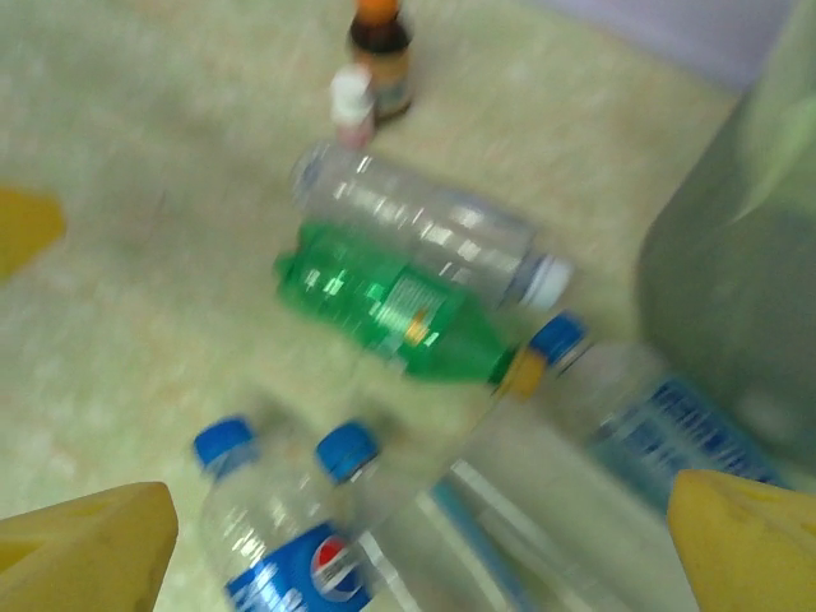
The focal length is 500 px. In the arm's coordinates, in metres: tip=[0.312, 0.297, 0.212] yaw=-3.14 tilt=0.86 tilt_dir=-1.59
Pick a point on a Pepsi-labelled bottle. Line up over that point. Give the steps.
Pepsi-labelled bottle: at (281, 536)
Where the gripper would land: (415, 521)
Offset right in the image ~ -0.061 m
Offset up in the image ~ -0.006 m
Image right, in the arm's axes = (cos(yaw), sin(yaw)) = (cos(-3.14), sin(-3.14)) = (-1.000, -0.002)
Image up, in the arm's axes = (-sin(yaw), cos(yaw)) = (0.002, -1.000)
Move = offset right * image right + offset up * image up = -0.061 * (-1.000, -0.002) + (-0.006) * (0.002, -1.000) = (0.061, 0.006) m
New position = tip + move = (0.312, 0.297) + (0.061, 0.006) = (0.373, 0.303) m
Distance to move = sqrt(0.061**2 + 0.006**2) = 0.061 m
Lined up to begin with (within 0.02 m)? 0.061 >= 0.02, so no
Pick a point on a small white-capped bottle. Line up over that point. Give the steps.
Small white-capped bottle: at (353, 105)
Where the gripper would land: (415, 521)
Offset right in the image ~ -0.037 m
Offset up in the image ~ 0.262 m
Image right, in the arm's axes = (cos(yaw), sin(yaw)) = (cos(-3.14), sin(-3.14)) = (-1.000, -0.002)
Image up, in the arm's axes = (-sin(yaw), cos(yaw)) = (0.002, -1.000)
Move = offset right * image right + offset up * image up = -0.037 * (-1.000, -0.002) + 0.262 * (0.002, -1.000) = (0.038, -0.262) m
New position = tip + move = (0.312, 0.297) + (0.038, -0.262) = (0.350, 0.035) m
Distance to move = sqrt(0.038**2 + (-0.262)**2) = 0.265 m
Lined up to begin with (within 0.02 m)? 0.265 >= 0.02, so no
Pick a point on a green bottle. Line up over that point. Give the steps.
Green bottle: at (383, 306)
Where the gripper would land: (415, 521)
Offset right in the image ~ -0.015 m
Offset up in the image ~ 0.104 m
Image right, in the arm's axes = (cos(yaw), sin(yaw)) = (cos(-3.14), sin(-3.14)) = (-1.000, -0.002)
Image up, in the arm's axes = (-sin(yaw), cos(yaw)) = (0.002, -1.000)
Move = offset right * image right + offset up * image up = -0.015 * (-1.000, -0.002) + 0.104 * (0.002, -1.000) = (0.015, -0.104) m
New position = tip + move = (0.312, 0.297) + (0.015, -0.104) = (0.327, 0.193) m
Distance to move = sqrt(0.015**2 + (-0.104)**2) = 0.105 m
Lined up to begin with (within 0.02 m)? 0.105 >= 0.02, so no
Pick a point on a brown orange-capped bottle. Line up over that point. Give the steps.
Brown orange-capped bottle: at (383, 58)
Where the gripper would land: (415, 521)
Offset right in the image ~ -0.016 m
Offset up in the image ~ 0.285 m
Image right, in the arm's axes = (cos(yaw), sin(yaw)) = (cos(-3.14), sin(-3.14)) = (-1.000, -0.002)
Image up, in the arm's axes = (-sin(yaw), cos(yaw)) = (0.002, -1.000)
Move = offset right * image right + offset up * image up = -0.016 * (-1.000, -0.002) + 0.285 * (0.002, -1.000) = (0.017, -0.285) m
New position = tip + move = (0.312, 0.297) + (0.017, -0.285) = (0.329, 0.012) m
Distance to move = sqrt(0.017**2 + (-0.285)**2) = 0.286 m
Lined up to begin with (within 0.02 m)? 0.286 >= 0.02, so no
